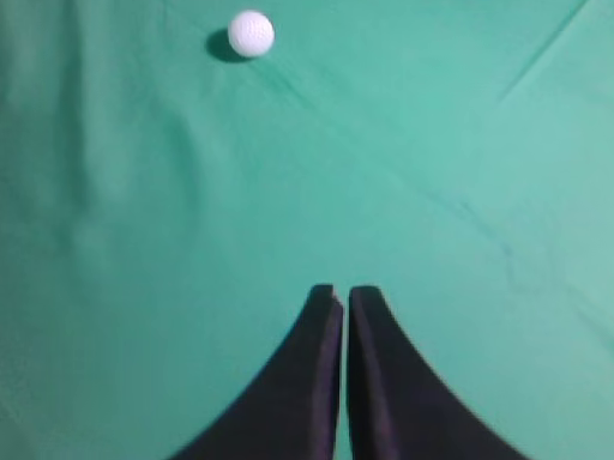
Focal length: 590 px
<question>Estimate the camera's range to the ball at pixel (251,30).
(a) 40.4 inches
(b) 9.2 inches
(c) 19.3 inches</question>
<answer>c</answer>
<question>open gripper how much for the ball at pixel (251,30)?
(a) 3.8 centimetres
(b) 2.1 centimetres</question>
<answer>a</answer>
